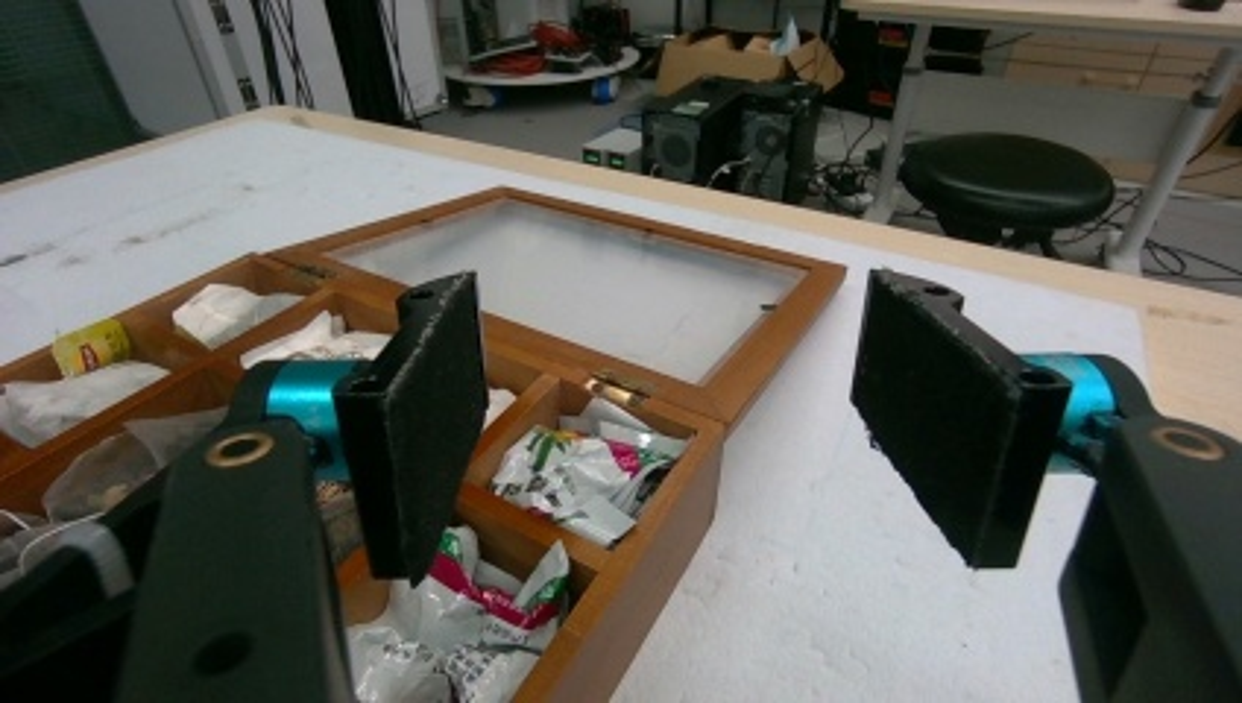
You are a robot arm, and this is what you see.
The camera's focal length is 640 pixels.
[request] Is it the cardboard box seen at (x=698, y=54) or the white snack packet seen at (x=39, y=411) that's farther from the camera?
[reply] The cardboard box
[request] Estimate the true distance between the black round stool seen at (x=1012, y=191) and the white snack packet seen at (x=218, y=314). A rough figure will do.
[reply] 41 inches
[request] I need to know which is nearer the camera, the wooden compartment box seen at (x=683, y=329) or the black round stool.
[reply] The wooden compartment box
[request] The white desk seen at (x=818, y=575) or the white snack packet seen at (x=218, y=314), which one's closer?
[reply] The white desk
